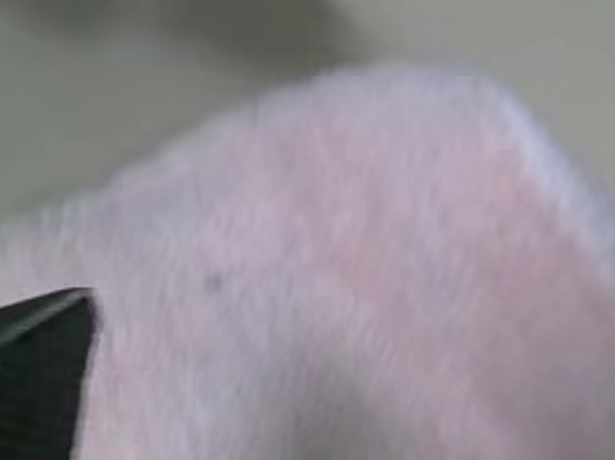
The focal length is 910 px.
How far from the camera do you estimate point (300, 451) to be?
16.6 cm

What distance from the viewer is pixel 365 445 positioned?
0.544 ft

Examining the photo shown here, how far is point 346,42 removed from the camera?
0.261 metres

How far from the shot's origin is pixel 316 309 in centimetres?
18.3

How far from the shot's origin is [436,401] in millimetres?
170
